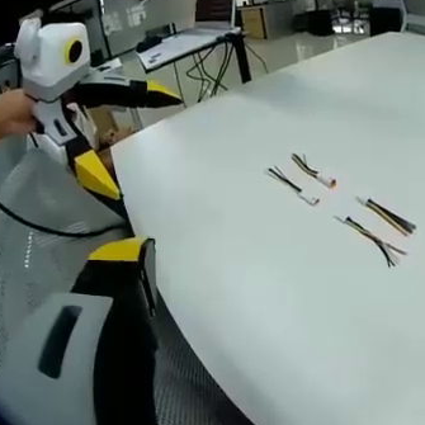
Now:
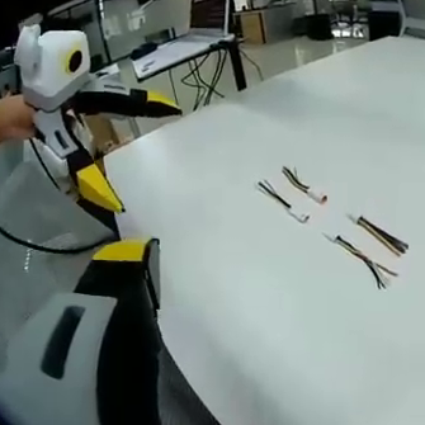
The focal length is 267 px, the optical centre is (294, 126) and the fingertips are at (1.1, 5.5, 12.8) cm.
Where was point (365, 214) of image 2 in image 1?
[373, 197]
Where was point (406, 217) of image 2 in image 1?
[413, 201]
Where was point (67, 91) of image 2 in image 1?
[67, 82]
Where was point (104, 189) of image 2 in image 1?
[104, 177]
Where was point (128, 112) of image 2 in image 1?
[129, 103]
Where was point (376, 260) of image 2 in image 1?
[385, 240]
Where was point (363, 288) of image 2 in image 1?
[371, 269]
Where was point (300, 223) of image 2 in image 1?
[310, 206]
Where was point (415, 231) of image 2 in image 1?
[422, 216]
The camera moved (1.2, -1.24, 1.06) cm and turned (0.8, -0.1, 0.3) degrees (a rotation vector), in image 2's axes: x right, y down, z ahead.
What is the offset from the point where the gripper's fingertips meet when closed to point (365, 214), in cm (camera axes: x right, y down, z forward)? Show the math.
Match in image 1: (373, 197)
Lens distortion: too large to triangulate
Depth by eye ≈ 29.7 cm
Right of the camera ≈ 8.4 cm
Down from the camera ≈ 10.4 cm
From the fingertips = (right, down, depth) − fingertips = (8.4, 10.4, 29.7) − (1.1, 5.5, 12.8) = (7.3, 4.9, 16.9) cm
Would the fingertips close on that exact spot? no
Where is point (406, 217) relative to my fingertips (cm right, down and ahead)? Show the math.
Match in image 1: (413, 201)
Lens distortion: too large to triangulate
Depth by eye ≈ 28.0 cm
Right of the camera ≈ 13.1 cm
Down from the camera ≈ 10.6 cm
From the fingertips = (right, down, depth) − fingertips = (13.1, 10.6, 28.0) − (1.1, 5.5, 12.8) = (12.0, 5.1, 15.2) cm
Would the fingertips close on that exact spot? no
